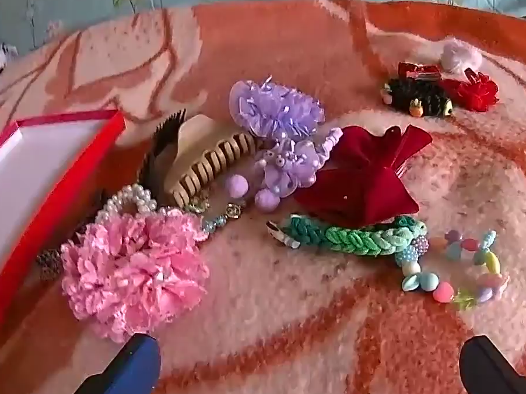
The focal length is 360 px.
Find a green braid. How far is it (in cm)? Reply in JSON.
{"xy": [392, 236], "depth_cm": 18.4}
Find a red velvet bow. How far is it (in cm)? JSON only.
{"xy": [363, 192], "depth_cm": 21.5}
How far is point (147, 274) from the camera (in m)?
0.165
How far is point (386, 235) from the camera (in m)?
0.187
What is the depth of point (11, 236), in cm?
26.6
